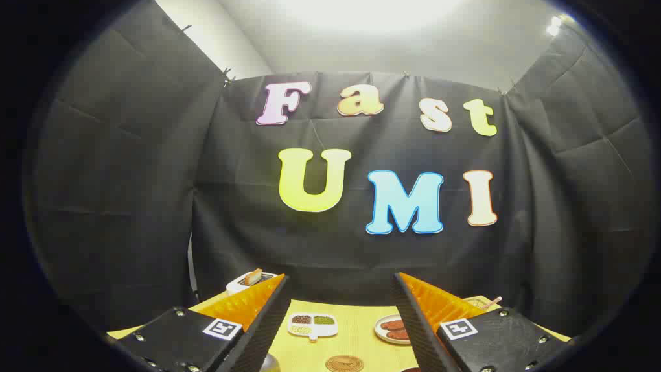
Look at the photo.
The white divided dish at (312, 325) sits 533 mm from the camera.
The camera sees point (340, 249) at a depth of 818 mm.
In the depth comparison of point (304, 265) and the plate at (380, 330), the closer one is the plate at (380, 330).
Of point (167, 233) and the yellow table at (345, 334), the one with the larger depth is point (167, 233).
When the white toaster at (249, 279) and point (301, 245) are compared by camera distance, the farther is point (301, 245).
